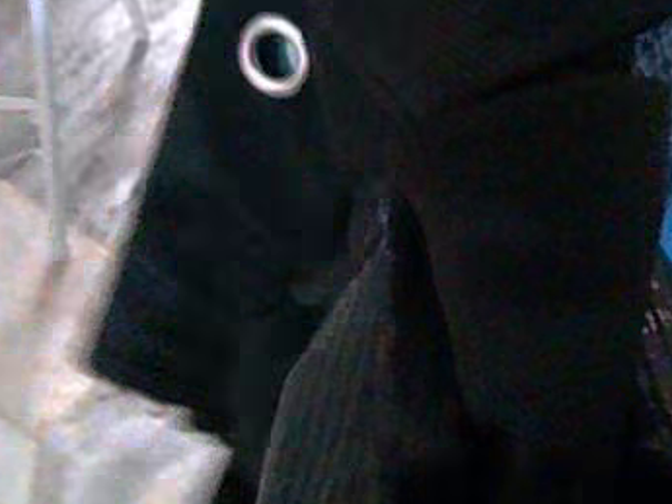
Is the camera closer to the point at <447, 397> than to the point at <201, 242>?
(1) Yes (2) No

1

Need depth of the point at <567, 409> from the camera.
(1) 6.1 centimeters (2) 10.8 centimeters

1

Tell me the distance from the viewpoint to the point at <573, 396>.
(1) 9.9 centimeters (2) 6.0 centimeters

2

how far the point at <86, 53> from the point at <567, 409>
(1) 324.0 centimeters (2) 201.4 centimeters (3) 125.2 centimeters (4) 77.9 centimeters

3

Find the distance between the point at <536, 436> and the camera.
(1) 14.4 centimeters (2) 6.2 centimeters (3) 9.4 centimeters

2

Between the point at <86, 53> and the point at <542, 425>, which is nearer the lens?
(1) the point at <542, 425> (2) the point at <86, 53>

1

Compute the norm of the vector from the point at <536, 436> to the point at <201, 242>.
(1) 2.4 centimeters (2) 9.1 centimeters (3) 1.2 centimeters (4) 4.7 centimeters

2

